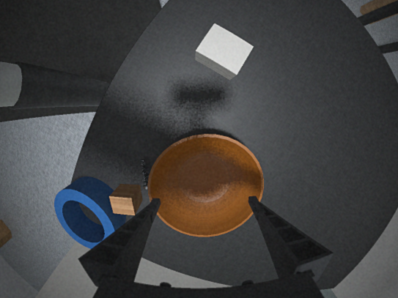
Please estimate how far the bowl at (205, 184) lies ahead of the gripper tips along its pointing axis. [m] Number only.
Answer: 0.072
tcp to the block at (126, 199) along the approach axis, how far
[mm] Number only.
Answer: 32
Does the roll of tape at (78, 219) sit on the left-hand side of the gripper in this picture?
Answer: Yes
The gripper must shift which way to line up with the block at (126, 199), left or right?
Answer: left
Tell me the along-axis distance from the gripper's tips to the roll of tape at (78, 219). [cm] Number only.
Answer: 4.5
